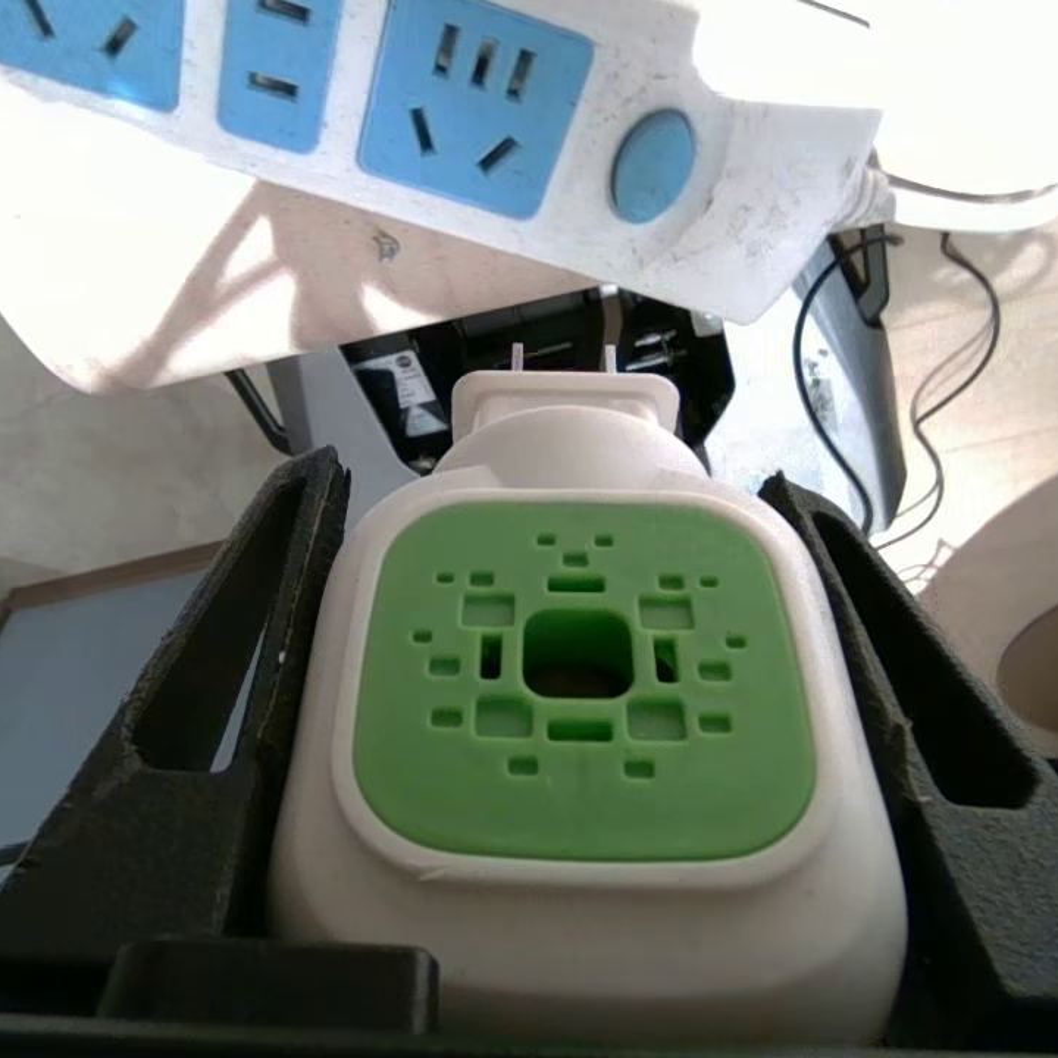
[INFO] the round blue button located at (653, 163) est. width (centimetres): 1.5
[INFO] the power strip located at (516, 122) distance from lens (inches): 6.8
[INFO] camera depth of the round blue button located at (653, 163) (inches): 7.0
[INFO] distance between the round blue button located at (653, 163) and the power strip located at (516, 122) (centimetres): 2.7
